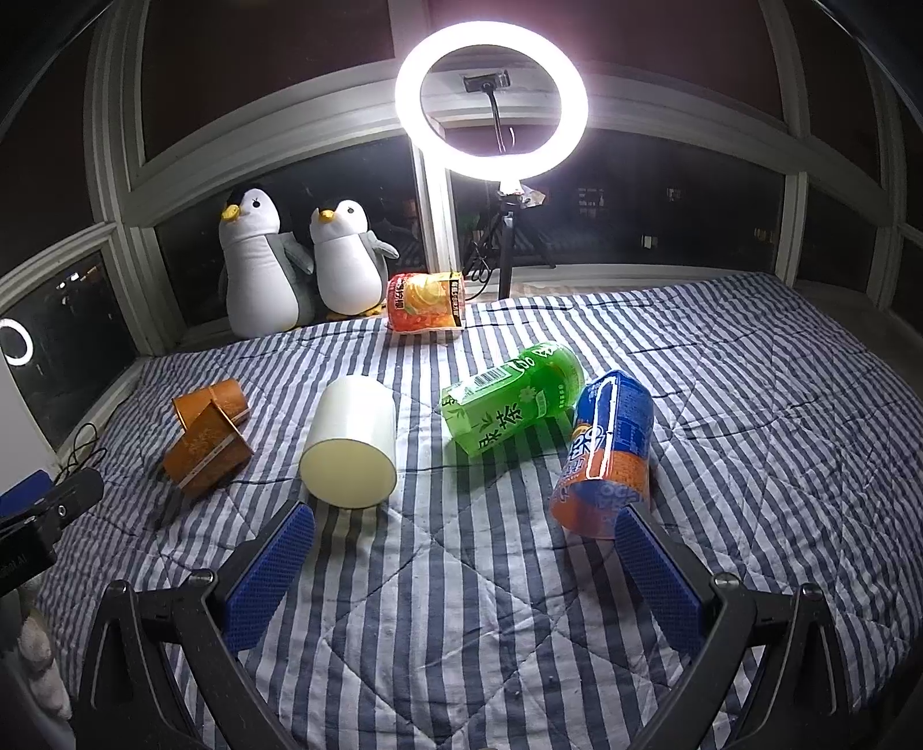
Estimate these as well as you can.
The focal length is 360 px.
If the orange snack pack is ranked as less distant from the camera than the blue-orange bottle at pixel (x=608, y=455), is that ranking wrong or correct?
wrong
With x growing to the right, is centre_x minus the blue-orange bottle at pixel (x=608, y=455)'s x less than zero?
yes
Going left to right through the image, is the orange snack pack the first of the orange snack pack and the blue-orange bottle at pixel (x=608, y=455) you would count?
yes
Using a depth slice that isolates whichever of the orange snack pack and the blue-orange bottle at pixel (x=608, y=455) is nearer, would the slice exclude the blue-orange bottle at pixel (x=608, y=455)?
no
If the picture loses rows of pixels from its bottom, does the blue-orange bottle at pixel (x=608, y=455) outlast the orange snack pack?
no
